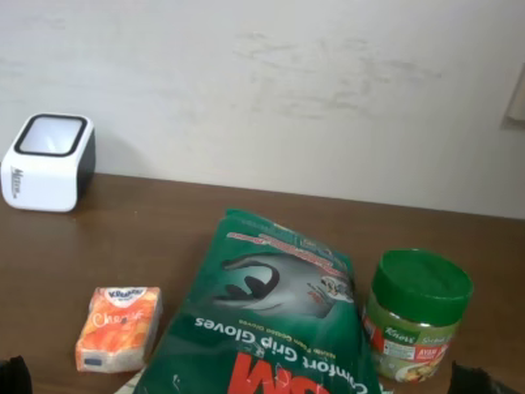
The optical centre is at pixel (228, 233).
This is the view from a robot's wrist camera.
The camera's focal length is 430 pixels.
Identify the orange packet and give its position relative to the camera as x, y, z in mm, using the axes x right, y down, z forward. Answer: (-81, 58, 335)
